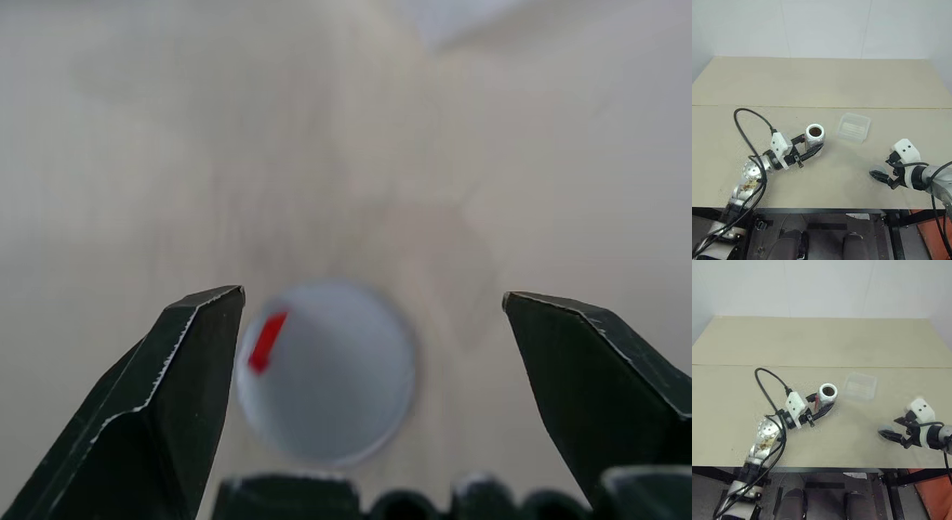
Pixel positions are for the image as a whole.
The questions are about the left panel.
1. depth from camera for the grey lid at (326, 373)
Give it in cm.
About 12.2 cm from the camera.
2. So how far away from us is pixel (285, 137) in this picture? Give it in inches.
I'd say 6.1 in.
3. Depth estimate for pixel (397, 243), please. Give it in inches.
Around 5.5 in.
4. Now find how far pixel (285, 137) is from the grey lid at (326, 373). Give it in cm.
It's about 8.6 cm.
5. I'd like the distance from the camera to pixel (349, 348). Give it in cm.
It's about 12.5 cm away.
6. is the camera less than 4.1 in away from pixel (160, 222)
No
